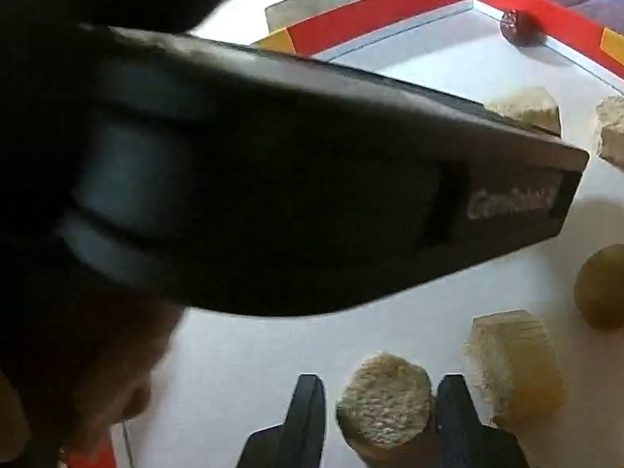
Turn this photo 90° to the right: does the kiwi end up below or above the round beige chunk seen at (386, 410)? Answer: below
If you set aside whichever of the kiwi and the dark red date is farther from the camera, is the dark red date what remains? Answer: no
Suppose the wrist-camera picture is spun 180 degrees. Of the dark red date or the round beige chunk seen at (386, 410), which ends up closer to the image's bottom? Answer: the dark red date
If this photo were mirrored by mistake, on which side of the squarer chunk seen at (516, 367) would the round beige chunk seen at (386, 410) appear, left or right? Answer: right
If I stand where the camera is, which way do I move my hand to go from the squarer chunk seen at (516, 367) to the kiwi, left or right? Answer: right
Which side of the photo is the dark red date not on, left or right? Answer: left
